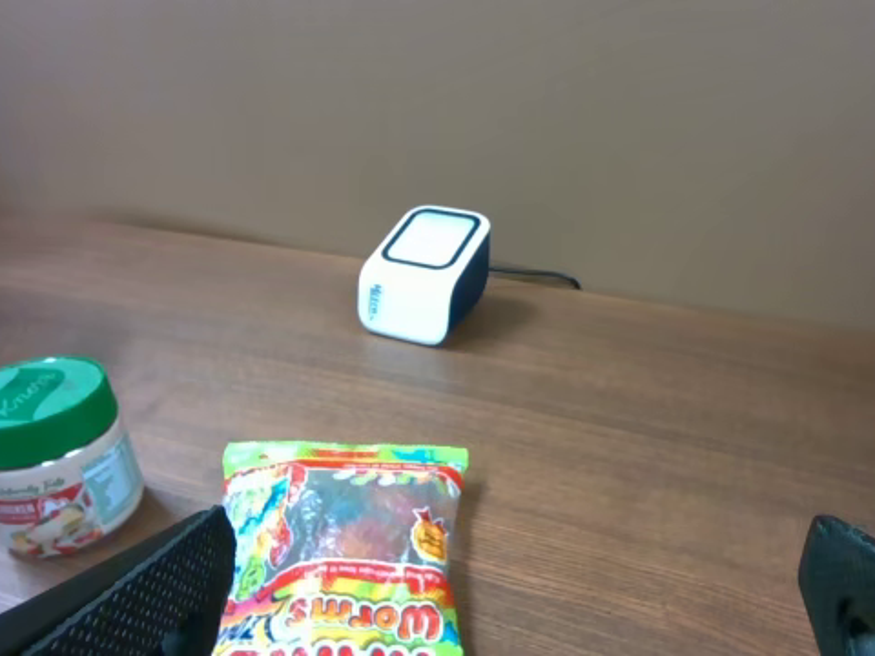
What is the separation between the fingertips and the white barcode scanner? Distance from the claw tips to the white barcode scanner is estimated at 41.9 centimeters.
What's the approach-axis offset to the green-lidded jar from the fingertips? The along-axis distance from the fingertips to the green-lidded jar works out to 15.0 centimeters.
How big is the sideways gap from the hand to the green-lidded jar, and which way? The side offset from the fingertips to the green-lidded jar works out to 22.4 centimeters left.
